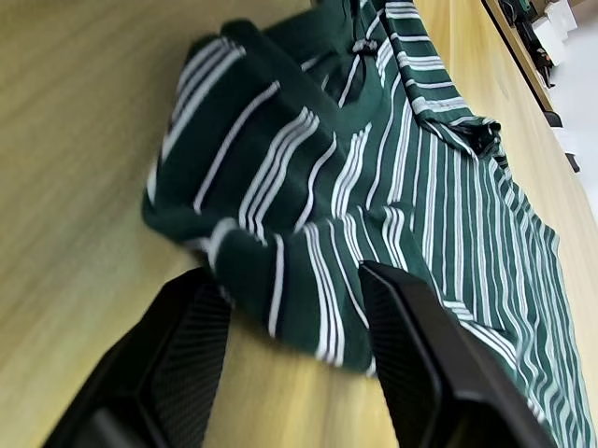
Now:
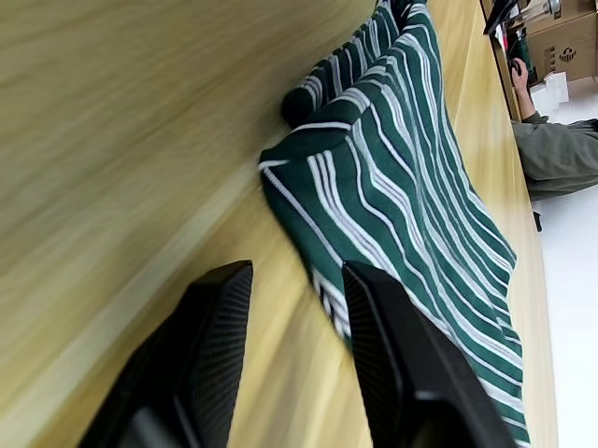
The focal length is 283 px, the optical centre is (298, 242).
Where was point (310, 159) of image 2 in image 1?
moved
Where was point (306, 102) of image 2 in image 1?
moved
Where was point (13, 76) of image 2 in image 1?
out of view
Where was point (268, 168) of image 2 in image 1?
moved
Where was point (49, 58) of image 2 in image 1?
out of view
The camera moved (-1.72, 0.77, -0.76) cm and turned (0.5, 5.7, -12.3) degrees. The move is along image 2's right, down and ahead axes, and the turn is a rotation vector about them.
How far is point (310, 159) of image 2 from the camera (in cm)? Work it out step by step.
Match in image 1: it moved, so can't triangulate
Depth by eye: about 11.3 cm
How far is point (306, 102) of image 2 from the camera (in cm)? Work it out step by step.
Match in image 1: it moved, so can't triangulate
Depth by eye: about 13.1 cm
